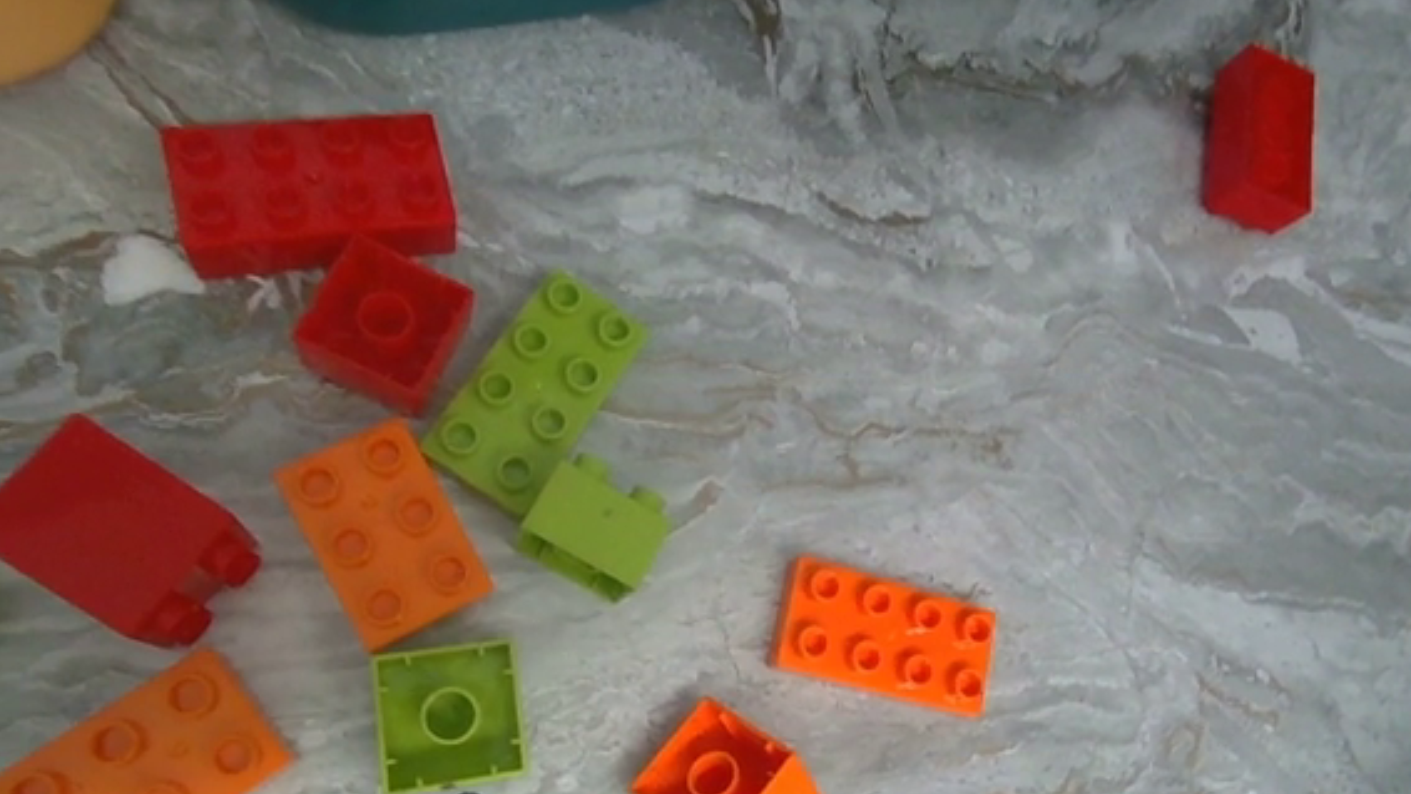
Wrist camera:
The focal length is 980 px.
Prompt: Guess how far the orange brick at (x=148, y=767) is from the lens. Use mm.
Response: 203 millimeters.

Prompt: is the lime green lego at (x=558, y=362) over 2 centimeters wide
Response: Yep.

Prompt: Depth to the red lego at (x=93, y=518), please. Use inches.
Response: 7.8 inches.

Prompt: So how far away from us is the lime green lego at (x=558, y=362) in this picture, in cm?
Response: 26.1 centimeters.

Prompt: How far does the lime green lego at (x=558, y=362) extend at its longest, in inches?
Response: 2.4 inches.

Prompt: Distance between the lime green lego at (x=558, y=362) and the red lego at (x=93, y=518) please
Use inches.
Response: 4.3 inches.

